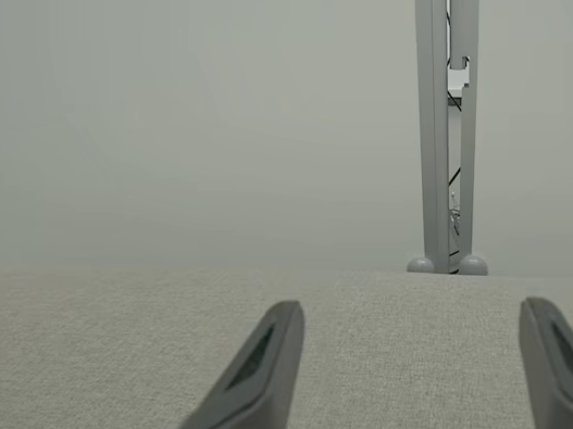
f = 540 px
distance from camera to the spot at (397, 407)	277 millimeters.
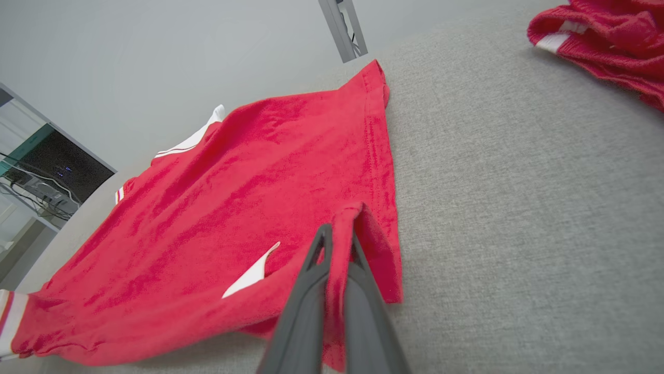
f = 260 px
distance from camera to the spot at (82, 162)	1404 millimeters.
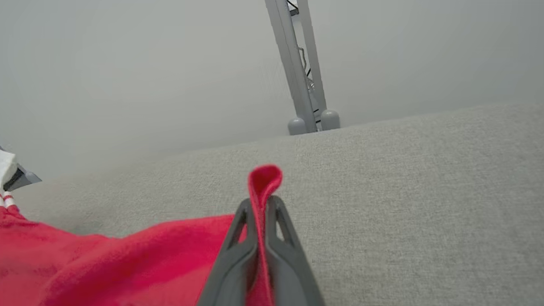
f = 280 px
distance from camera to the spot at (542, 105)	280 millimeters.
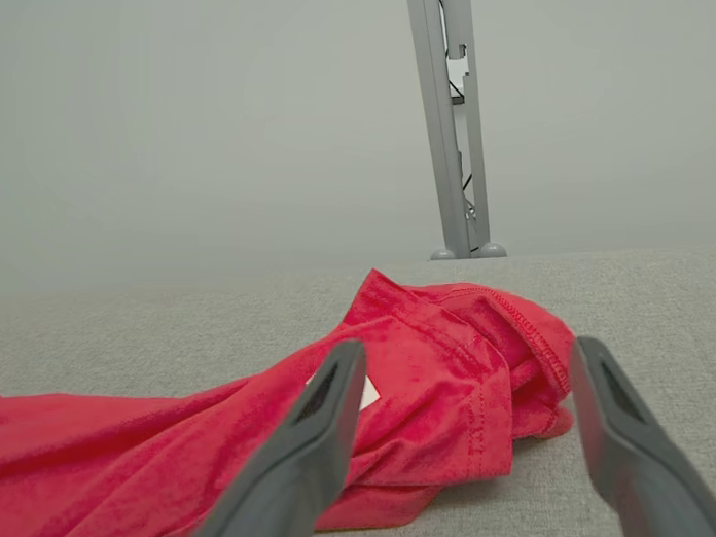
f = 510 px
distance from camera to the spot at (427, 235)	735 millimeters.
